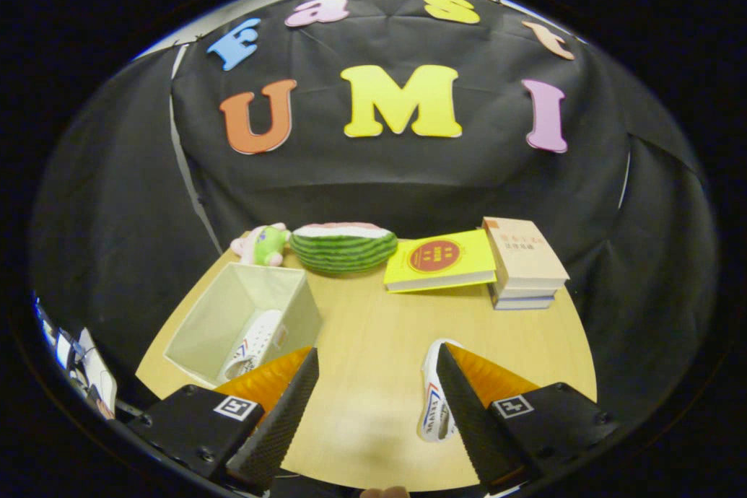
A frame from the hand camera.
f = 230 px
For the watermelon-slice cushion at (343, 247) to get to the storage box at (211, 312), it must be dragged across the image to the left.
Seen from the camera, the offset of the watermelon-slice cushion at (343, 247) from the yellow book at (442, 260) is 236 millimeters to the left, 37 millimeters up and 5 millimeters forward.
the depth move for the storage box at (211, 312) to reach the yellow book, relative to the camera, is farther
